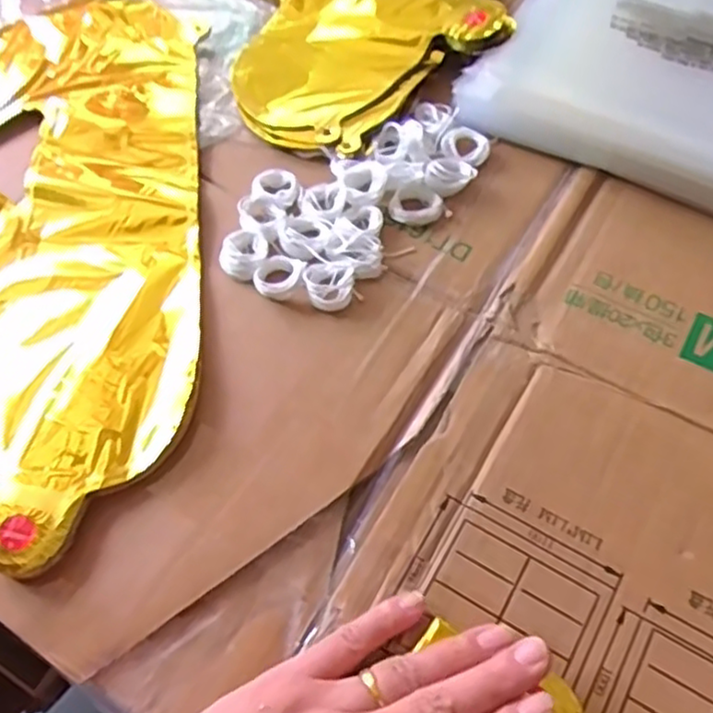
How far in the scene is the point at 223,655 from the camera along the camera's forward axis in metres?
0.298

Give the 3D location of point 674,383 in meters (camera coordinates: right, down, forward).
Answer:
(0.160, 0.014, 0.350)

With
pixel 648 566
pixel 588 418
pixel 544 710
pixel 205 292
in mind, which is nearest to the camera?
pixel 544 710

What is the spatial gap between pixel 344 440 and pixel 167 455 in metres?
0.086

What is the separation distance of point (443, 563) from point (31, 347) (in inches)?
9.36

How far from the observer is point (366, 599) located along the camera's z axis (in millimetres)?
306

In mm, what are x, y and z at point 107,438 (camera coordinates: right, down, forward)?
(-121, 40, 338)

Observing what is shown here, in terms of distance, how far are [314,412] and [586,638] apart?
0.521 ft

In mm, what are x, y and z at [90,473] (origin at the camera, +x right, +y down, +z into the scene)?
(-125, 55, 326)

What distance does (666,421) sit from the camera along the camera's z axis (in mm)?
338

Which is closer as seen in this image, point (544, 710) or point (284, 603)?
point (544, 710)

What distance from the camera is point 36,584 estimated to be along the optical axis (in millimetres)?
311

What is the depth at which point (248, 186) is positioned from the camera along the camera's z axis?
16.66 inches

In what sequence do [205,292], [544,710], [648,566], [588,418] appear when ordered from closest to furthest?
[544,710]
[648,566]
[588,418]
[205,292]

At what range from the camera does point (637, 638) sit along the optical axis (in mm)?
292

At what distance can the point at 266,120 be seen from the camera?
45.3cm

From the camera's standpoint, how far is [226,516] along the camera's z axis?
323 millimetres

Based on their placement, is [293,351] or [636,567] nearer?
[636,567]

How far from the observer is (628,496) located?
0.321 meters

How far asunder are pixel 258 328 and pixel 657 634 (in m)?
0.239

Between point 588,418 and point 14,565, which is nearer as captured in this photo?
point 14,565

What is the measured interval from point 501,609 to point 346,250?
201 mm
